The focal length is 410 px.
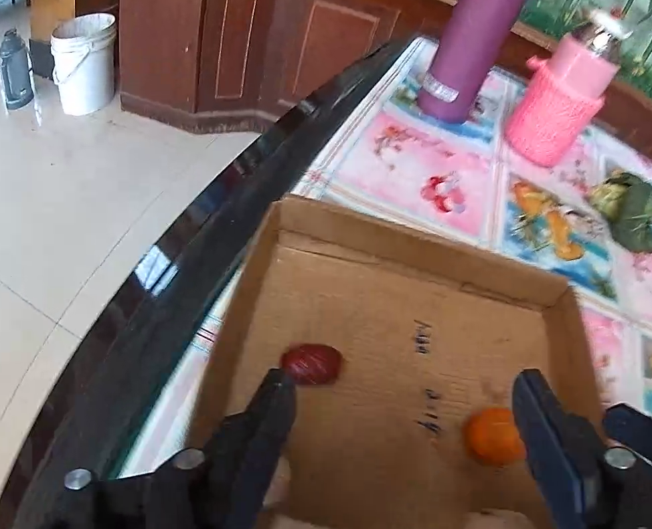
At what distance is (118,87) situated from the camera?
62.14 inches

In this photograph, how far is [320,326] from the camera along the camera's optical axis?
0.23m

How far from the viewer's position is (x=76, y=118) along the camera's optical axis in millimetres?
1458

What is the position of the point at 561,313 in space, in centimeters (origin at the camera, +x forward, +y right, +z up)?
(24.4, 15.8, -3.4)

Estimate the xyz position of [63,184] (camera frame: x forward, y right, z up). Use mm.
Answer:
(1236, -952, 277)

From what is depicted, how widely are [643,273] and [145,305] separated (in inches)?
17.31

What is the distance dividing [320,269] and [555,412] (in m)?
0.18

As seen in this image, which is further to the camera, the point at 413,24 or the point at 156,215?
the point at 156,215

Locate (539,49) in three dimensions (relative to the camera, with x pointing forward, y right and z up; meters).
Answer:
(0.970, 0.599, 0.647)

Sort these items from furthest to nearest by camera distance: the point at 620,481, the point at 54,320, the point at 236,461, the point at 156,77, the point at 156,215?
the point at 156,77
the point at 156,215
the point at 54,320
the point at 236,461
the point at 620,481

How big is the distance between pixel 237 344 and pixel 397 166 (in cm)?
21.6

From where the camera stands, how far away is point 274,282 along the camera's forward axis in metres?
0.24

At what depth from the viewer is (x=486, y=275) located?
9.79 inches

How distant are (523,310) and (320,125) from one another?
22.9 centimetres

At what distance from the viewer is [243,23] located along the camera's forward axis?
121.2 cm

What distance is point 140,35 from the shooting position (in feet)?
4.07

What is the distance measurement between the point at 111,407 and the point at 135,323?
0.163 feet

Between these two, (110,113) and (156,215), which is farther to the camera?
(110,113)

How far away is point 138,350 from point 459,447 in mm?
178

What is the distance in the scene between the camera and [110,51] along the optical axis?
135.6cm

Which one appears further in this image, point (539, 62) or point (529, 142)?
point (529, 142)

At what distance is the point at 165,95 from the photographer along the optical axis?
1405 millimetres

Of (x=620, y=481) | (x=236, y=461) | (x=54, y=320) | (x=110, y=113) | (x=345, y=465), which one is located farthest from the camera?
(x=110, y=113)
